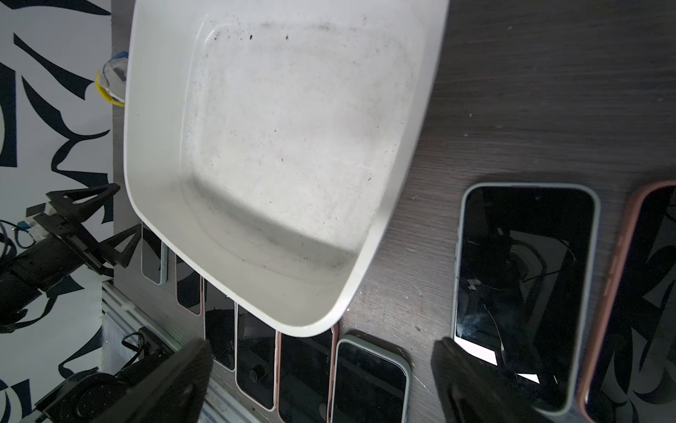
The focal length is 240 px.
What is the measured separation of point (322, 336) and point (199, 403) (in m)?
0.189

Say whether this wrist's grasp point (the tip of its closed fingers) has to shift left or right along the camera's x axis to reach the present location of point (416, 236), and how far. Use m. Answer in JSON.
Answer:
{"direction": "right", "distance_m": 0.076}

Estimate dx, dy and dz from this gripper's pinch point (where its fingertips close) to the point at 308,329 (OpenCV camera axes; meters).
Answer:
(-0.016, 0.031, 0.081)

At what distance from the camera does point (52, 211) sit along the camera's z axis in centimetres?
33.6

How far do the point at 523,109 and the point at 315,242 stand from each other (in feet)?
0.674

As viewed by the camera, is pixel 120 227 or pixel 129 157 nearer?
pixel 129 157

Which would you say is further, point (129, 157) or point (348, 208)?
point (129, 157)

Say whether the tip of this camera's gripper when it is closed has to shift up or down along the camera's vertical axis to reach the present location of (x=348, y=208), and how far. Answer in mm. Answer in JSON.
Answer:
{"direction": "up", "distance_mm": 54}

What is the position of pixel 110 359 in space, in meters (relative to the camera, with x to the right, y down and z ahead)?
(-0.555, 0.348, 0.598)

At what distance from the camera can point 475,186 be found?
0.176 meters

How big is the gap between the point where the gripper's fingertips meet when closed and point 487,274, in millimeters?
144

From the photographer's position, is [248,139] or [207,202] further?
[207,202]

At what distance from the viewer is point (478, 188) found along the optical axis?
0.176 metres

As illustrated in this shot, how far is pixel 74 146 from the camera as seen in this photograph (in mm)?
508

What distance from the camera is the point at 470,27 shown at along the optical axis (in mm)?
178

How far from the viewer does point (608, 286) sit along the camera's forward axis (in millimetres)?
146

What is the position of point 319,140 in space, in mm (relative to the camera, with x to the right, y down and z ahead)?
(-10, -70, 249)

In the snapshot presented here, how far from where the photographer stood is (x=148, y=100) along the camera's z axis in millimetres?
301

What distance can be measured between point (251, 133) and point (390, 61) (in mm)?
182

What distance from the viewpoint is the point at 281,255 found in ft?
0.926

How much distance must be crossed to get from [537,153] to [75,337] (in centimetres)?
93.5

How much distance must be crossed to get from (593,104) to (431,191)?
0.106 meters

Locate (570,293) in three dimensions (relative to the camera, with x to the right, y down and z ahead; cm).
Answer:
(15.8, 4.9, 15.5)

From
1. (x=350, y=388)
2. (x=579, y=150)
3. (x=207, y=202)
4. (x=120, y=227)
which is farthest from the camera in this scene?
(x=120, y=227)

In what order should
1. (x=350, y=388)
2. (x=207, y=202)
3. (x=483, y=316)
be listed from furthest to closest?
(x=207, y=202), (x=350, y=388), (x=483, y=316)

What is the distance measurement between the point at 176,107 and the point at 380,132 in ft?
0.934

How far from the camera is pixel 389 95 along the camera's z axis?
0.209 metres
